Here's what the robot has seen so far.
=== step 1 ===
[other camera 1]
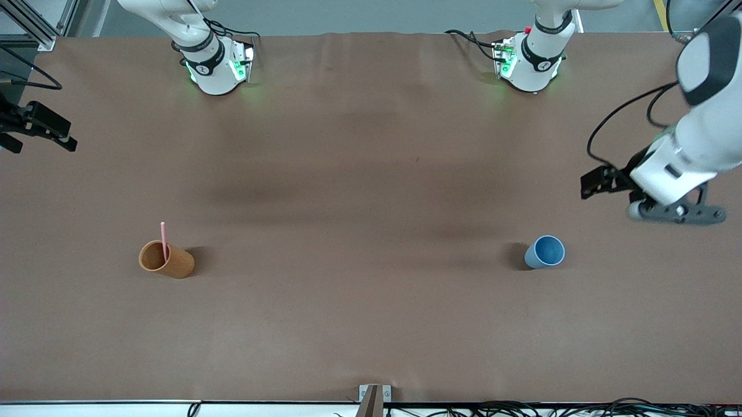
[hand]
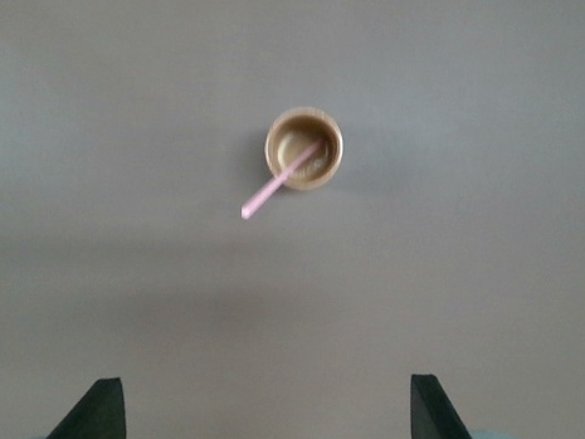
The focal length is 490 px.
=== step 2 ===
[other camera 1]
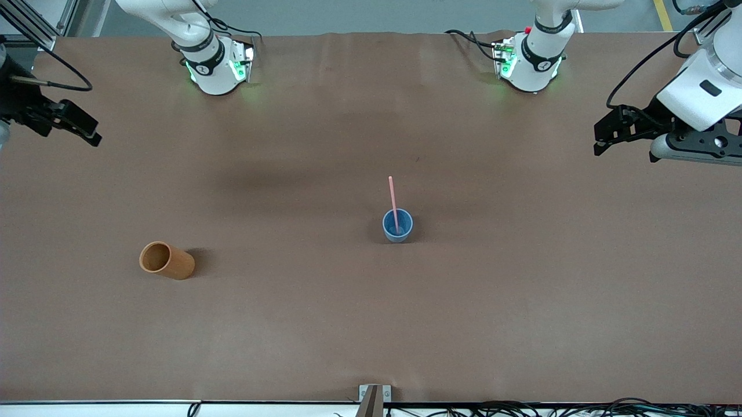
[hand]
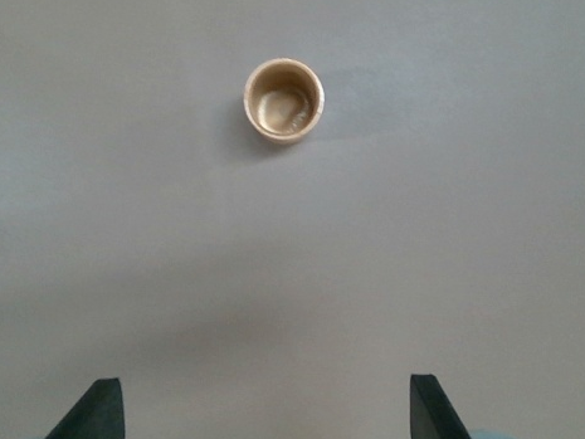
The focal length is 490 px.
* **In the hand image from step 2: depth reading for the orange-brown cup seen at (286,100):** 23.1 inches.
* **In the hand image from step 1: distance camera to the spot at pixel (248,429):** 25.8 inches.
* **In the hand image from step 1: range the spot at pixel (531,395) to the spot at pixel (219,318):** 16.6 inches.
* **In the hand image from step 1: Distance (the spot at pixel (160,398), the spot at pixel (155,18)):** 19.5 inches.
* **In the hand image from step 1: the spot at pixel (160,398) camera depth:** 25.8 inches.
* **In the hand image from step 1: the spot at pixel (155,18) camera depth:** 23.9 inches.
